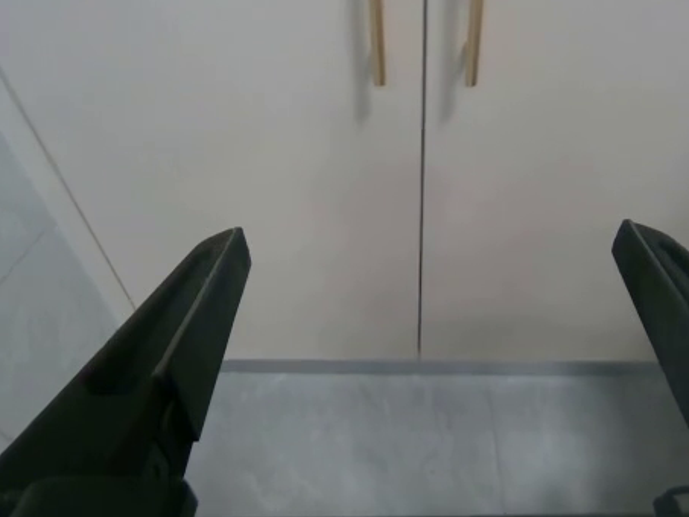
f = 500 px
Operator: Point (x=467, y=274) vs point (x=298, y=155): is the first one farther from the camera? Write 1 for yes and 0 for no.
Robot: 1
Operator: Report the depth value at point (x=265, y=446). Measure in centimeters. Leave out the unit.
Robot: 77.6
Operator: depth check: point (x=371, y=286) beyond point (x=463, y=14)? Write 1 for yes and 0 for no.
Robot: 1
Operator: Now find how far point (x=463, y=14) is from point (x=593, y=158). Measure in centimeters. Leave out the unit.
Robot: 20.1
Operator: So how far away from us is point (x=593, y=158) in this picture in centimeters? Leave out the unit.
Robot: 47.2
